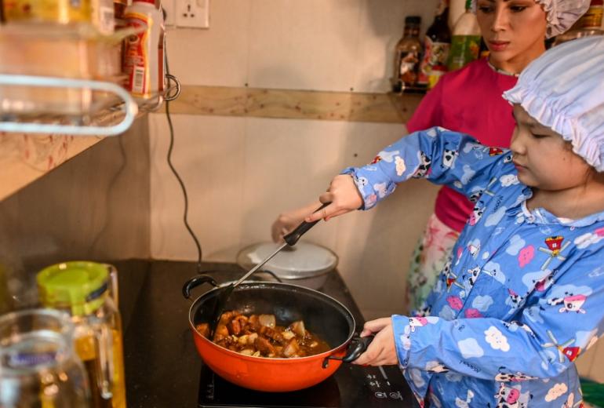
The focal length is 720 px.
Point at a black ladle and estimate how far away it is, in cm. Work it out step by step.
Pixel: (232, 285)
Endpoints: (209, 337), (329, 202)
Apparent size = √((329 − 209)² + (337 − 202)²) = 181 px
True size ≈ 34.4 cm
Distance from the camera = focal length × true size / apparent size = 720 × 34.4 / 181 = 136.8 cm
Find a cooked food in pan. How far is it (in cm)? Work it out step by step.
Pixel: (264, 336)
Endpoints: (195, 326), (330, 348)
Apparent size = √((330 − 195)² + (348 − 326)²) = 137 px
True size ≈ 26.6 cm
Distance from the camera = focal length × true size / apparent size = 720 × 26.6 / 137 = 139.8 cm
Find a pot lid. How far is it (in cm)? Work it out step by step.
Pixel: (289, 260)
Endpoints: (237, 256), (336, 262)
Apparent size = √((336 − 237)² + (262 − 256)²) = 99 px
True size ≈ 24.4 cm
Distance from the camera = focal length × true size / apparent size = 720 × 24.4 / 99 = 177.5 cm
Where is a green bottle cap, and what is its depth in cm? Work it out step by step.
Pixel: (74, 286)
Endpoints: (38, 286), (107, 285)
Apparent size = √((107 − 38)² + (286 − 285)²) = 69 px
True size ≈ 8.8 cm
Distance from the camera = focal length × true size / apparent size = 720 × 8.8 / 69 = 91.8 cm
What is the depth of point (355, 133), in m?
1.921
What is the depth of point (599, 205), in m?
1.254
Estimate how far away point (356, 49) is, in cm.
184.5
